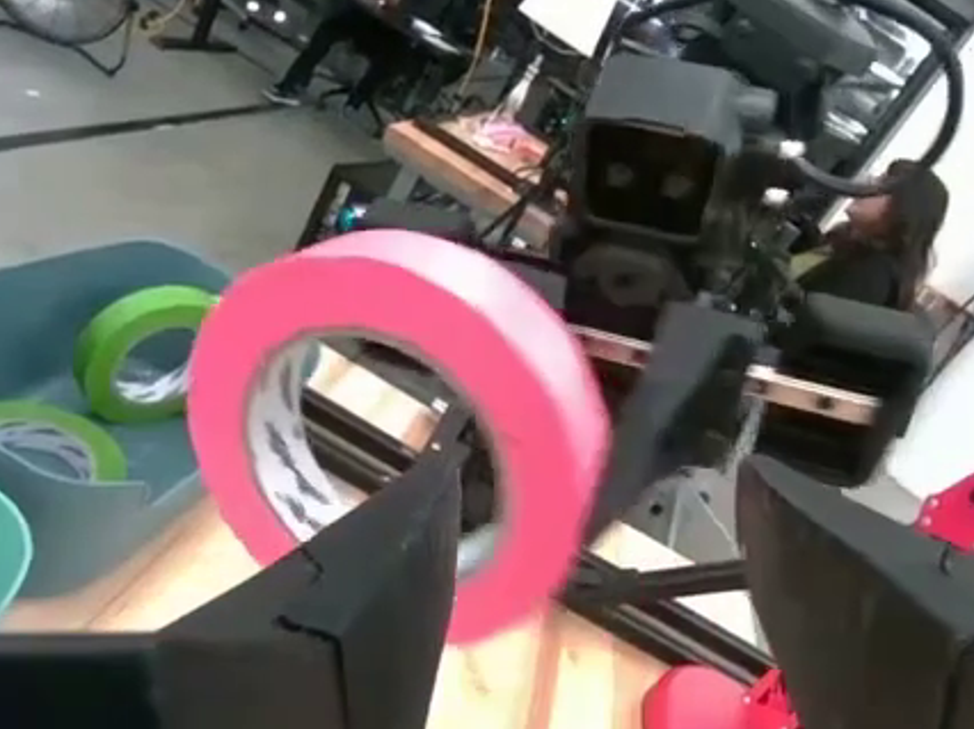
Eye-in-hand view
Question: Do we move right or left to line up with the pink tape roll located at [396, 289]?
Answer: Left.

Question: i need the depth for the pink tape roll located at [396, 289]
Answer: 172 mm.

